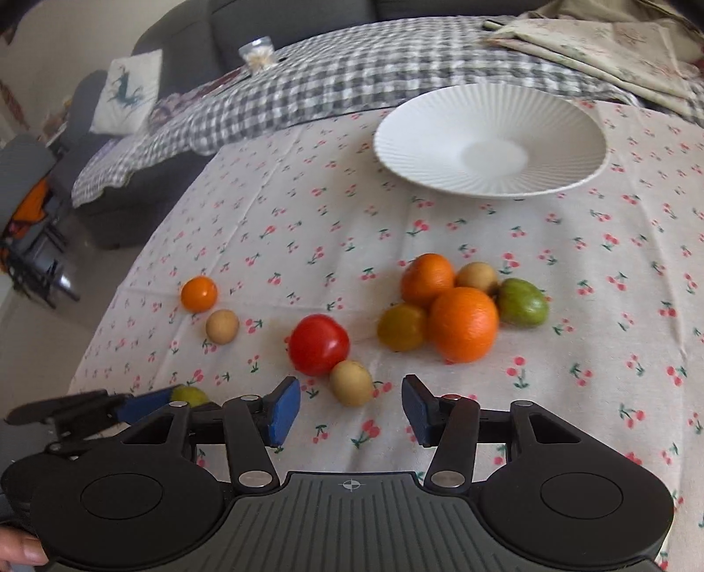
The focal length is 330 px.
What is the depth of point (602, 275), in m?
0.173
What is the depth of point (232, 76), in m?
0.784
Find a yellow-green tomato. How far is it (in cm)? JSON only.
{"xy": [403, 326], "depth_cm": 18.6}
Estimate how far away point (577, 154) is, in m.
0.207
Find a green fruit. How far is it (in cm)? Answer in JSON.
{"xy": [524, 302], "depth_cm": 16.6}
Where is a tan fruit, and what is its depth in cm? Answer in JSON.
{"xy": [351, 382], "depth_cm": 17.9}
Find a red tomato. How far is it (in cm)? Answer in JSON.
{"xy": [319, 343], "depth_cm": 19.0}
